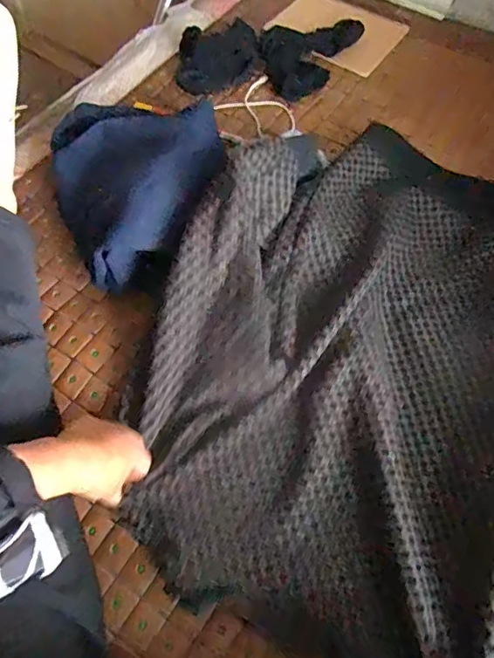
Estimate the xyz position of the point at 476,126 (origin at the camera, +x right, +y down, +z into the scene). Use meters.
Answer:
(0.361, -0.319, 0.819)

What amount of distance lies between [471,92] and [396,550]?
724mm

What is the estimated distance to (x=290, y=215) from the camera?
64.6 centimetres

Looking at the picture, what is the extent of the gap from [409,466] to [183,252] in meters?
0.329

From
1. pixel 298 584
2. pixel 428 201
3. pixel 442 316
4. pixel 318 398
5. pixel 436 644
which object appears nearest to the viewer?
pixel 436 644

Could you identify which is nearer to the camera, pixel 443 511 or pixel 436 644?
pixel 436 644

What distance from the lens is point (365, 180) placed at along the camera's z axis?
70.3 cm

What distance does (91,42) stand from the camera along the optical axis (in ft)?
5.142

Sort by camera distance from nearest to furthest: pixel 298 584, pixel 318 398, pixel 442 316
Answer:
1. pixel 298 584
2. pixel 318 398
3. pixel 442 316

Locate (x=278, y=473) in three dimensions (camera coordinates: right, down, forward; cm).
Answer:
(3.4, 15.2, 54.9)

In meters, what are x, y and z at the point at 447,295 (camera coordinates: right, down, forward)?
(0.249, -0.042, 0.648)

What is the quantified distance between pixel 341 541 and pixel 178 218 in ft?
1.316

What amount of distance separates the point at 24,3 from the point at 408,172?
5.368 ft

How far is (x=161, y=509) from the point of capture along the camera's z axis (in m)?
0.521

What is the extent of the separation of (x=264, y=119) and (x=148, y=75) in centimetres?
21.8

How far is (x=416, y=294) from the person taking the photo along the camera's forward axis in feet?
2.128

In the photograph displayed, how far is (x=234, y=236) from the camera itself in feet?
1.851

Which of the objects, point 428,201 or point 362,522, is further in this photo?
point 428,201

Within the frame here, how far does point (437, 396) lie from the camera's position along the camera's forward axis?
580mm

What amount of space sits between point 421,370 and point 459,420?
6.9cm

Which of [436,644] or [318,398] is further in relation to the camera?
[318,398]

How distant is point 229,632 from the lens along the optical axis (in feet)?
1.612

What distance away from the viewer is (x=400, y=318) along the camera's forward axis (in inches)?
24.84
